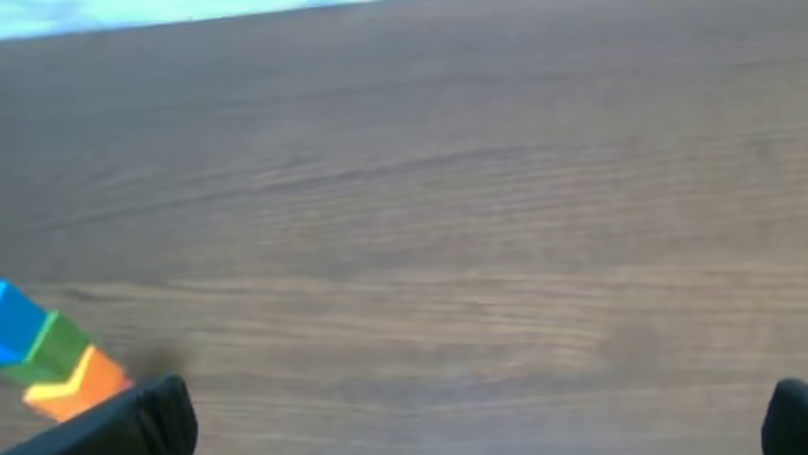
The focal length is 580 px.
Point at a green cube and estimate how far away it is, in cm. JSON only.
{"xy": [59, 347], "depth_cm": 32.1}
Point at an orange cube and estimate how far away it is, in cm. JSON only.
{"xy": [63, 400], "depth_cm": 32.7}
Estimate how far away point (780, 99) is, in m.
0.440
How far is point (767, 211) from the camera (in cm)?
37.6
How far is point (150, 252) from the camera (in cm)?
44.8
